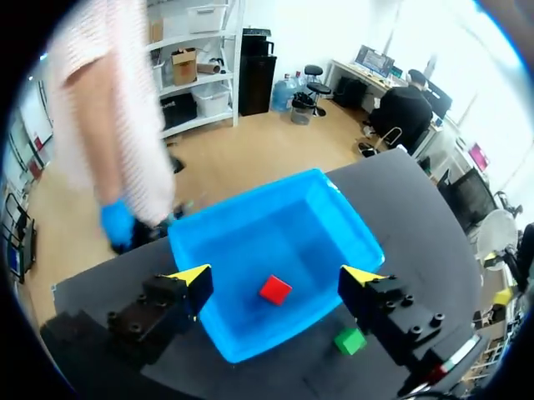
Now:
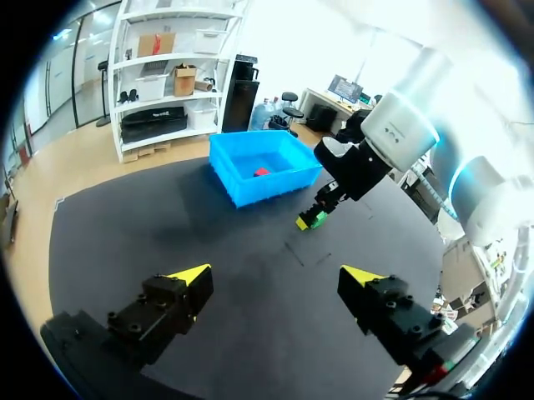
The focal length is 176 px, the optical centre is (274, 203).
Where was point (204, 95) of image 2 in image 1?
[211, 79]
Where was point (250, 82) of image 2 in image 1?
[266, 57]
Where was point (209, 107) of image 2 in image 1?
[220, 91]
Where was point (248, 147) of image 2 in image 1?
[250, 214]
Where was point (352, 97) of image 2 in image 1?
[383, 71]
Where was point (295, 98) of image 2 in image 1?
[320, 72]
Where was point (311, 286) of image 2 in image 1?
out of view
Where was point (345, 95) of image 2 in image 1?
[375, 68]
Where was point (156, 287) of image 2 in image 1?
on the gripper
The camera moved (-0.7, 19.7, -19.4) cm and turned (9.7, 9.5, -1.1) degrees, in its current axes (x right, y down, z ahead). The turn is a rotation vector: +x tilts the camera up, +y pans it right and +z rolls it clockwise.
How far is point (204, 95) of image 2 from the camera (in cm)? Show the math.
In image 1: (211, 79)
Lens distortion: too large to triangulate
Estimated depth ≈ 128.1 cm
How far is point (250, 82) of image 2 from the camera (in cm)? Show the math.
In image 1: (266, 57)
Lens distortion: too large to triangulate
Estimated depth ≈ 155.9 cm
